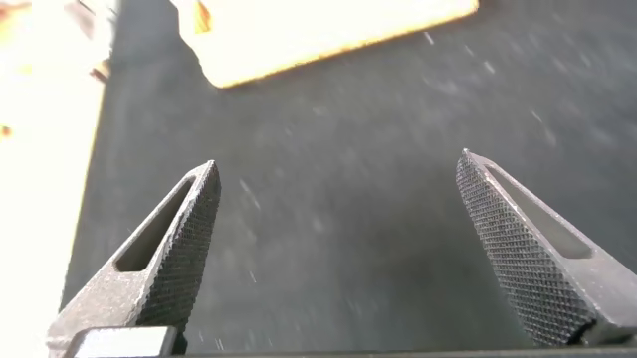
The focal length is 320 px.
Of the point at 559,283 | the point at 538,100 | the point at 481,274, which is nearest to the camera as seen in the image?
the point at 559,283

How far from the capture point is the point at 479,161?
11.1 centimetres

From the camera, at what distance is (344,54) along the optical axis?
44.7 cm

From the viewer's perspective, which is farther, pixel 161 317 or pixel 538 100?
pixel 538 100

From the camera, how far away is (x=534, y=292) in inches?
3.23

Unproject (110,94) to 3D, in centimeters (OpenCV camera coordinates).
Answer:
(-31.2, -12.9, 49.4)

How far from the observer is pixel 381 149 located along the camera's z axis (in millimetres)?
353

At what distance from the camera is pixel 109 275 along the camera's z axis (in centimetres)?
7.6

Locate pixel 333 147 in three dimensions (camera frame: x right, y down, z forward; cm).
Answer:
(2.5, -3.4, 36.6)

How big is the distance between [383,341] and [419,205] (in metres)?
0.127

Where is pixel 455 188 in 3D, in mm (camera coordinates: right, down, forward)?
(140, 10, 313)

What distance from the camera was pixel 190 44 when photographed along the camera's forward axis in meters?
0.401

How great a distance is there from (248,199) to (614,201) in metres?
0.343

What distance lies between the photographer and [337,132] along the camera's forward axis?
1.234 ft

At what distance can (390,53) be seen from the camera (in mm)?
430

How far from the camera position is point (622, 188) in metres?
0.284

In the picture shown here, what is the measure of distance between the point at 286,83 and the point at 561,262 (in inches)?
15.92

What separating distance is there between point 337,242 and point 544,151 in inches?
8.82

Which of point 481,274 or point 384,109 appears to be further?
point 384,109

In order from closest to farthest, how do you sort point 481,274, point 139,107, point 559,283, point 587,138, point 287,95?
1. point 559,283
2. point 481,274
3. point 587,138
4. point 287,95
5. point 139,107

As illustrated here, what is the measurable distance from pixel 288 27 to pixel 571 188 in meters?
0.353

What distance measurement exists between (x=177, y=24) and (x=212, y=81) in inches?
8.08
